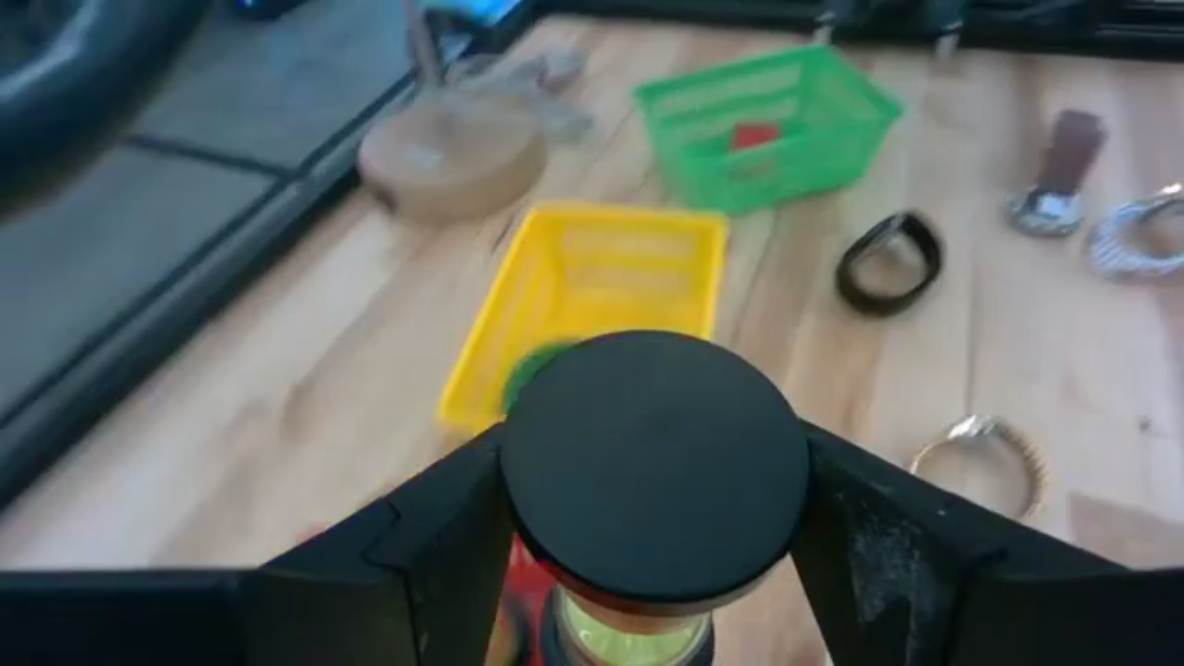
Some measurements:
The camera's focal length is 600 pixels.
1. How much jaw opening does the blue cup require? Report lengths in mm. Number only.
Not visible
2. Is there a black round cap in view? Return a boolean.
True
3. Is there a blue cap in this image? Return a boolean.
False
